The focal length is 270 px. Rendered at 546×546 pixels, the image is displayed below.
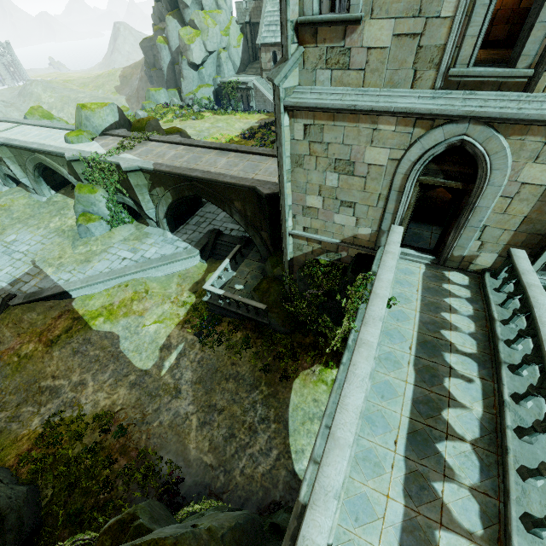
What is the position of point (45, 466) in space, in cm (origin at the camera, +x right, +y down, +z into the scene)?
(-899, 764, 1080)

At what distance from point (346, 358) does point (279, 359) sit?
23.4ft

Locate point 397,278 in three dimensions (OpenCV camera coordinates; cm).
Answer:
(393, 18, 865)

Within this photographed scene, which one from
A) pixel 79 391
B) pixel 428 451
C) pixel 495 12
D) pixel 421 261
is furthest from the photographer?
pixel 79 391

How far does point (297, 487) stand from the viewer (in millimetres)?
10141

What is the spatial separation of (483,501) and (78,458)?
13.6m

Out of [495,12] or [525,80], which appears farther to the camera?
[495,12]

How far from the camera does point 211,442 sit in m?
11.4

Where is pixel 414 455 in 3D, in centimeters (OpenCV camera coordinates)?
(270, 348, 522)

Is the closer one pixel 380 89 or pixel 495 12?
pixel 380 89

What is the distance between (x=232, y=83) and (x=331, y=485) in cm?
4783

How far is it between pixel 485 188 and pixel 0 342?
75.0ft

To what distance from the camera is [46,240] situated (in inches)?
788

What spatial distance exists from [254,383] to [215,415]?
6.99 ft

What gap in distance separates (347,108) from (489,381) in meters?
7.27

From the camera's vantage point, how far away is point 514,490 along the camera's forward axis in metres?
4.54

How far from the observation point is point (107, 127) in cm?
2041

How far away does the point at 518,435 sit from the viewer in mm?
5004

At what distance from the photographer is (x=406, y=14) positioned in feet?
18.7

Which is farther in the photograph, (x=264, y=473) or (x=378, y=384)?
(x=264, y=473)

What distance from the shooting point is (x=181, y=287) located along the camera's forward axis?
17.1 meters

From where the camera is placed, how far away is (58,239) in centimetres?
1998

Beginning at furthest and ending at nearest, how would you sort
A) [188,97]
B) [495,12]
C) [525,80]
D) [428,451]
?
[188,97] → [495,12] → [525,80] → [428,451]
